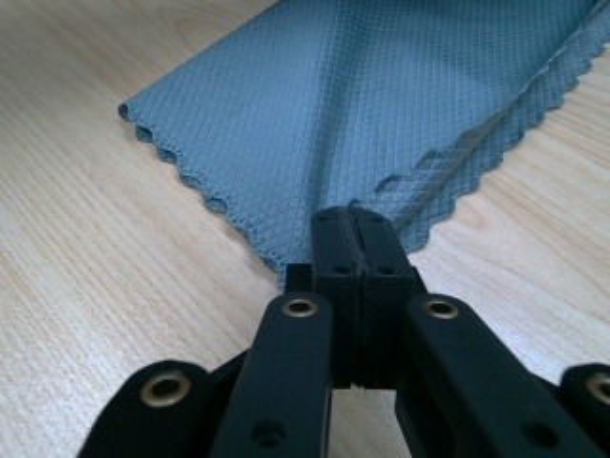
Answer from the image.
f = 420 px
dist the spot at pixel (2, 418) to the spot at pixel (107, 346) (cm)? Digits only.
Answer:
2.7
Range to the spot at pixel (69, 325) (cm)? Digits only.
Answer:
11.2
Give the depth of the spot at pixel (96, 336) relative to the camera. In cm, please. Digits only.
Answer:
11.0
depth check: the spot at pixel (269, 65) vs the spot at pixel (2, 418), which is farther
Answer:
spot at pixel (269, 65)
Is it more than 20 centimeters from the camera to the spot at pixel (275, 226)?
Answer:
No
